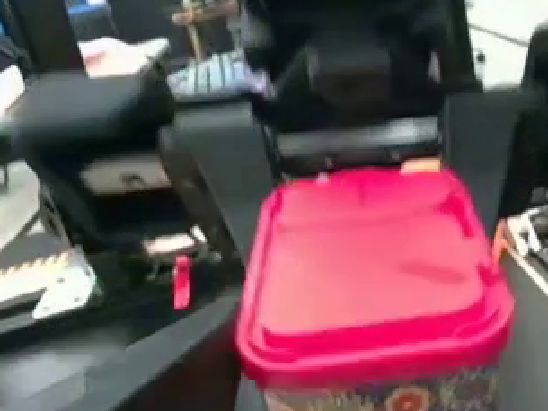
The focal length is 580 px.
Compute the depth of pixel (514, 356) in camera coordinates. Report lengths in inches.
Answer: 14.7 in
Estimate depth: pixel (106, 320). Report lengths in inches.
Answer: 23.2 in
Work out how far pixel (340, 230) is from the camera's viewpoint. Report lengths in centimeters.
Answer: 11.1 cm
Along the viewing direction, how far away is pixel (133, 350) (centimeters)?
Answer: 8.6 cm
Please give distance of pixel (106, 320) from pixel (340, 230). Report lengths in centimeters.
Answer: 51.8 cm
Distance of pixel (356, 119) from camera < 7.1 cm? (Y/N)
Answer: N
